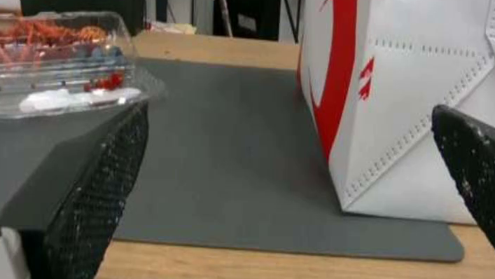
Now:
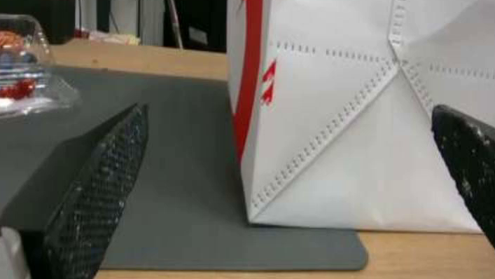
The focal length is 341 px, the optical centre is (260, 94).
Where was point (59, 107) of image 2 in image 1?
[148, 97]
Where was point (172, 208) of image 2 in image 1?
[267, 194]
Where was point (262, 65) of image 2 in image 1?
[359, 62]
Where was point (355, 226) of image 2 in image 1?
[446, 218]
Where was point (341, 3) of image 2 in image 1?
[439, 0]
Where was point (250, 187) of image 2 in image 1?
[344, 177]
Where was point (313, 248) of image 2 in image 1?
[407, 238]
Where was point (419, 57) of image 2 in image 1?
out of view
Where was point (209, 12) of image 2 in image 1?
out of view
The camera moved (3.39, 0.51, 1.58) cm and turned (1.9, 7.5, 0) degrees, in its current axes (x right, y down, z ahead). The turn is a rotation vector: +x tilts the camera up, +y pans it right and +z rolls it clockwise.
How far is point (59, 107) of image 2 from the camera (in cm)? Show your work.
Same point in image 1: (148, 97)
Lens distortion: small
With the camera's turn undone = (148, 97) rotated by (-1.9, -7.5, 0) degrees = (96, 109)
Disparity in x = 96 − 59 = 37 px
Pixels from centre = 96 − 260 = -164 px
Depth = (focal length × move right − pixels from centre × move ahead) ÷ disparity = (341 × 3.39 − (-164) × 1.58) ÷ 37 = (1155.99 − (-259.12)) ÷ 37 = 1415.11 ÷ 37 = 38.2 cm
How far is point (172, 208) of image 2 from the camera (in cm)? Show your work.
Same point in image 1: (267, 194)
Lens distortion: small, but non-square pixels can throw off triangulation
Depth ≈ 24.0 cm
